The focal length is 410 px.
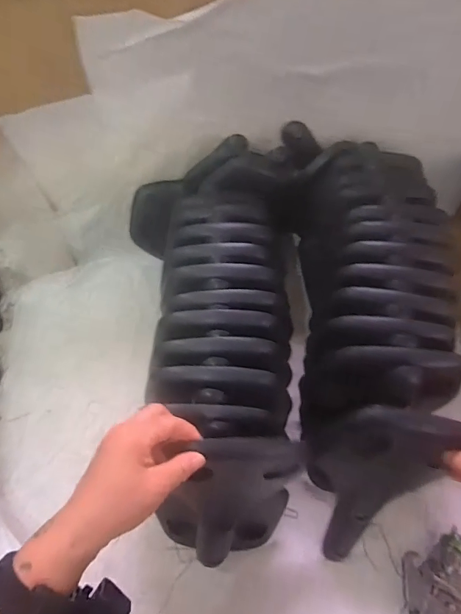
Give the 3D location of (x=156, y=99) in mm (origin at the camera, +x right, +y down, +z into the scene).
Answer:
(-105, -291, 594)

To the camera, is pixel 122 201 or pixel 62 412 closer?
pixel 62 412

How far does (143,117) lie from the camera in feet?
2.023

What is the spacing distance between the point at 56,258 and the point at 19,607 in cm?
62.4

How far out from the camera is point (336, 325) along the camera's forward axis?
19.06 inches

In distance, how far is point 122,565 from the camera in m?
0.538

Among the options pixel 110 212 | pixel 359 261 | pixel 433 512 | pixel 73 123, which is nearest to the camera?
pixel 359 261

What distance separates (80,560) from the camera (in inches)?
11.57

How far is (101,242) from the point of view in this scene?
0.787 m

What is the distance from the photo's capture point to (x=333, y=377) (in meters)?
0.486

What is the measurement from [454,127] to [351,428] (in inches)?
19.85

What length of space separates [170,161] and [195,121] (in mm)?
85

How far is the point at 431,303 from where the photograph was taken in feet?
1.474

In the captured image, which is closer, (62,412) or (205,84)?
(205,84)

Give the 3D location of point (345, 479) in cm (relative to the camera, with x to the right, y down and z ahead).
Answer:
(13.5, 20.3, 48.3)

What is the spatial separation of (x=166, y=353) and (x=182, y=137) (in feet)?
1.227

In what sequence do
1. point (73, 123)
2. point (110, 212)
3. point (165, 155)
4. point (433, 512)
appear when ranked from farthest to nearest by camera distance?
point (110, 212) → point (165, 155) → point (73, 123) → point (433, 512)

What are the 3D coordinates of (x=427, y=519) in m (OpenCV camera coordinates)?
(0.267, 0.290, 0.560)

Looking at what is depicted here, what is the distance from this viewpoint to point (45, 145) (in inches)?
25.42

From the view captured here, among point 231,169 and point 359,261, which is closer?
point 359,261

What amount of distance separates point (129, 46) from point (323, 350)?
433mm

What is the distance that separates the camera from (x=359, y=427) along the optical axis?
0.453 meters

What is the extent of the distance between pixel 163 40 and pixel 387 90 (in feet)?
1.112
